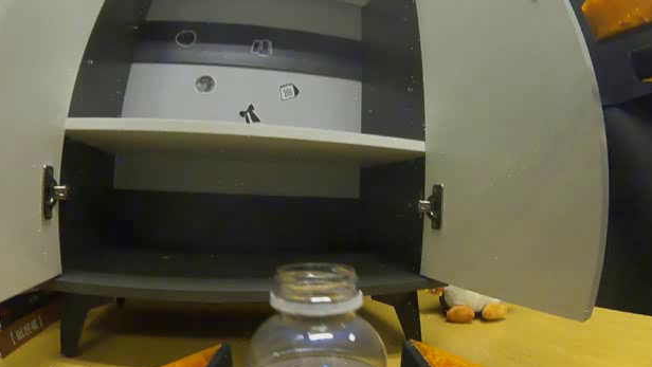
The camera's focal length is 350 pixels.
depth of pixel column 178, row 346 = 14.1 inches
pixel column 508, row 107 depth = 10.8 inches
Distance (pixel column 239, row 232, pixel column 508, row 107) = 18.5 inches
